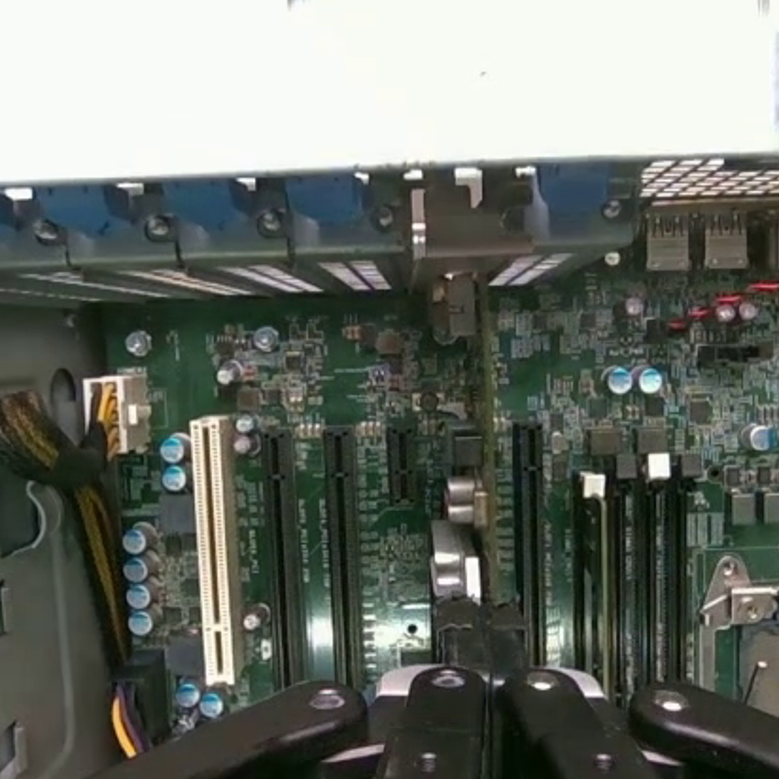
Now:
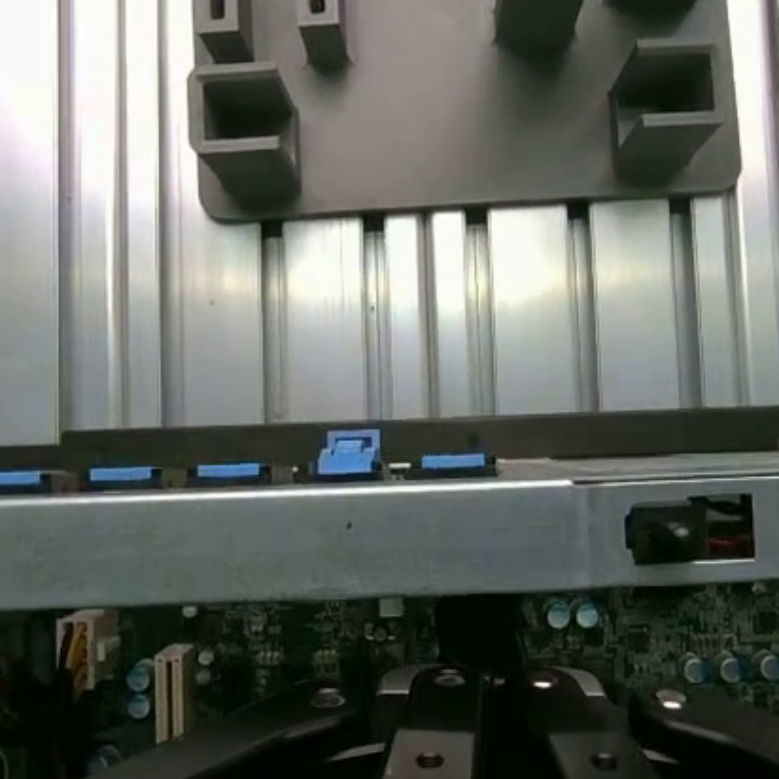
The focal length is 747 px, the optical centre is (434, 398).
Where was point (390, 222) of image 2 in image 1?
out of view
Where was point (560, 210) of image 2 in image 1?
out of view
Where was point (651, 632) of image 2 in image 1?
[714, 402]
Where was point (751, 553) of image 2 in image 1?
out of view
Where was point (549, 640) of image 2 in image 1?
[608, 409]
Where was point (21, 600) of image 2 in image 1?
[76, 170]
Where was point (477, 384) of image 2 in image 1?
hidden
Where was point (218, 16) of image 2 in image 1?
out of view
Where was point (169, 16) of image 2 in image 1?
out of view
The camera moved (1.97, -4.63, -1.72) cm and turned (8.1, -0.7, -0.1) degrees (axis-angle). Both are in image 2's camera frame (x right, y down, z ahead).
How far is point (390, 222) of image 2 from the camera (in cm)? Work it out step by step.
In image 1: out of view, so can't triangulate
Depth ≈ 28.9 cm
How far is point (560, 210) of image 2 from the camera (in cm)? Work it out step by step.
In image 1: out of view, so can't triangulate
Depth ≈ 28.9 cm
